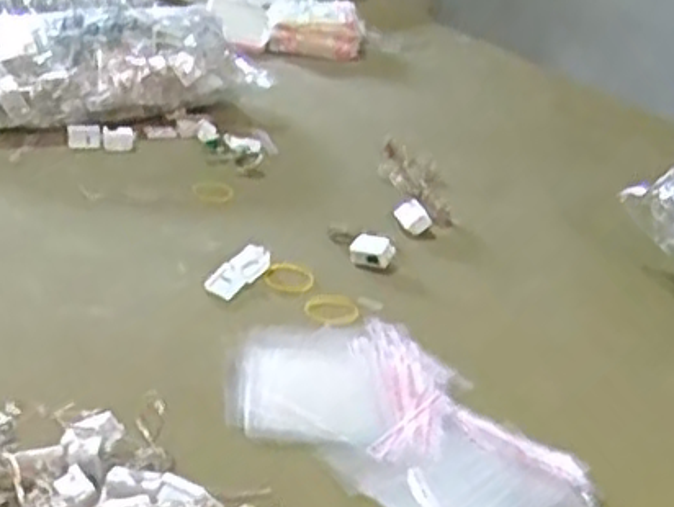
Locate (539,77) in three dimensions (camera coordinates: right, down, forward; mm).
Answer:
(232, -202, 1120)

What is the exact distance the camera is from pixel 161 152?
84.5cm

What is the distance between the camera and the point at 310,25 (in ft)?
3.81

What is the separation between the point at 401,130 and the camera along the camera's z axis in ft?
3.13

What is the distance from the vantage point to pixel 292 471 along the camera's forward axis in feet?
1.55

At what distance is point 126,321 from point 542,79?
68.9 cm

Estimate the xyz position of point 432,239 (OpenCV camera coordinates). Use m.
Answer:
(0.071, -0.010, 0.720)

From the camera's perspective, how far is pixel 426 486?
471 millimetres

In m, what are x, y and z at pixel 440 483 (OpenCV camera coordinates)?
(0.051, 0.113, 0.476)

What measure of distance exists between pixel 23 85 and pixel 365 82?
39.9cm

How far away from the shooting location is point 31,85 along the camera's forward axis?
0.83 meters

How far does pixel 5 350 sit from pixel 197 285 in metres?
0.14

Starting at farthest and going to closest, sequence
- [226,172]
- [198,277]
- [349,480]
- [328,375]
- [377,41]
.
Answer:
[377,41], [226,172], [198,277], [328,375], [349,480]

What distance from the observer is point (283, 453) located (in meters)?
0.48

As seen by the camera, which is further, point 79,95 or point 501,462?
point 79,95

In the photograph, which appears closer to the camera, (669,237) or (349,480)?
(349,480)

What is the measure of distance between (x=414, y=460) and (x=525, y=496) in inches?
2.27

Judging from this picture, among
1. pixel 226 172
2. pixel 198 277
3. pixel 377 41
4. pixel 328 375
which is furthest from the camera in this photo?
pixel 377 41

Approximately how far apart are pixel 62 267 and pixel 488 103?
556mm

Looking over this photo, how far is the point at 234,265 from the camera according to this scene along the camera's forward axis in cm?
64.4

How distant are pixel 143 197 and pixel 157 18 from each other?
216mm

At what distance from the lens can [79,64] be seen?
0.84m

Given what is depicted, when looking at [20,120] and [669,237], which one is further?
[20,120]
